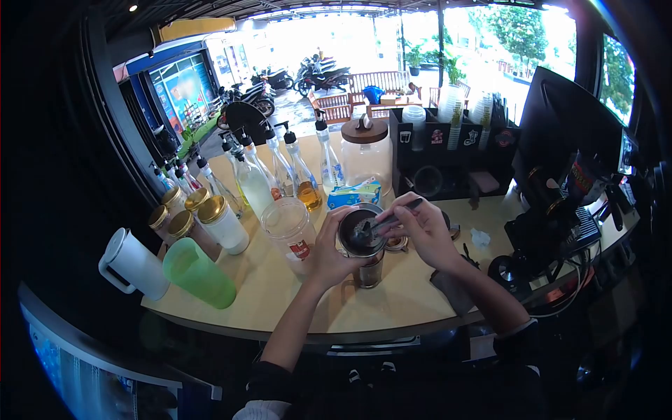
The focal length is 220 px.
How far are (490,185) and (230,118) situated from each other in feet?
4.605

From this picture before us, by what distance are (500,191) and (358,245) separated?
55.5cm

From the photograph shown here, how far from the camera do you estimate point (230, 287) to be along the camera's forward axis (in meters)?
0.479

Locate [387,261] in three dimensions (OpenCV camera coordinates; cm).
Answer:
(11.2, 10.7, 49.6)

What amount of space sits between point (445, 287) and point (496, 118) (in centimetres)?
48.7

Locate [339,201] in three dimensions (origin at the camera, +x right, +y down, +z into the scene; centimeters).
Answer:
(-0.3, -4.0, 56.8)

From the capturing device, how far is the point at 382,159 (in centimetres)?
69.2

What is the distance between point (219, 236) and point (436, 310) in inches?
22.45

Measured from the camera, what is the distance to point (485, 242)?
18.96 inches

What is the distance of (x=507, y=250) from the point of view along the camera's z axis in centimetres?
45.5

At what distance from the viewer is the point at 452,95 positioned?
43.7cm

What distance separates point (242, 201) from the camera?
2.302 ft

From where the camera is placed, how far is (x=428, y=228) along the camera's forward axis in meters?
0.260

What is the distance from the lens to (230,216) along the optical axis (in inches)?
20.15

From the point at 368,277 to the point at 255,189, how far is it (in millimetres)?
356

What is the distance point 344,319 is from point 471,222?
44.2 centimetres

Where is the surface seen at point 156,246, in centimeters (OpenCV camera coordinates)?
(-70.1, 11.5, 59.3)

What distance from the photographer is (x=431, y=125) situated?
469 mm
